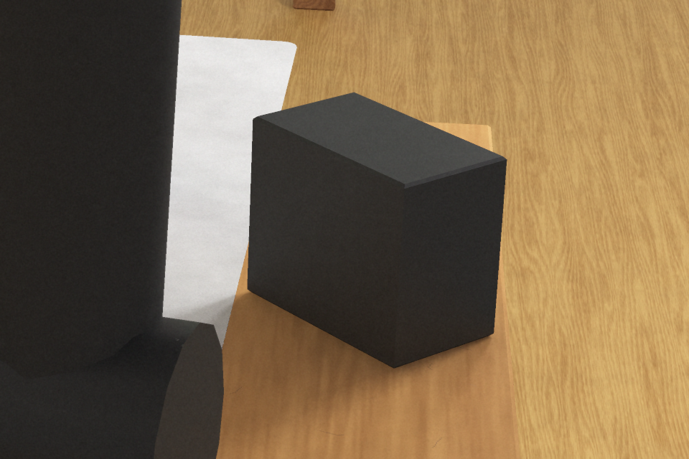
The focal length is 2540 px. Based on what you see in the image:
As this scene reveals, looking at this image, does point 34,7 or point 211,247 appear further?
point 211,247

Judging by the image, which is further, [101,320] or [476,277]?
[476,277]

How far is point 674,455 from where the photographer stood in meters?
3.127

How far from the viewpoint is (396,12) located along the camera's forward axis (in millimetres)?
4719

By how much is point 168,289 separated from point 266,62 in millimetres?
342

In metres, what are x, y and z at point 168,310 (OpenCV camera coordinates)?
(-0.083, 0.038, 1.193)

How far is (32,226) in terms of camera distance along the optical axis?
0.721 meters

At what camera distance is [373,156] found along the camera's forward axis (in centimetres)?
114.2

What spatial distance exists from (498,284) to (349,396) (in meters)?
0.149

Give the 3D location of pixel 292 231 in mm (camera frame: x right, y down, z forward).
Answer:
(-24, 1, 1181)

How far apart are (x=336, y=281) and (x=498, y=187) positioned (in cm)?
8.6

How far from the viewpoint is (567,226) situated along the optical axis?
3793 millimetres

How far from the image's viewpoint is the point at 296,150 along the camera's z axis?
1164 mm

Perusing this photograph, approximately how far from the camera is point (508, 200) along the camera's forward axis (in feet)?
12.731

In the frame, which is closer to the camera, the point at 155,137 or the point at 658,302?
the point at 155,137

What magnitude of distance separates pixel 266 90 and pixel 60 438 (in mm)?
770

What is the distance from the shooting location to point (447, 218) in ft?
3.730
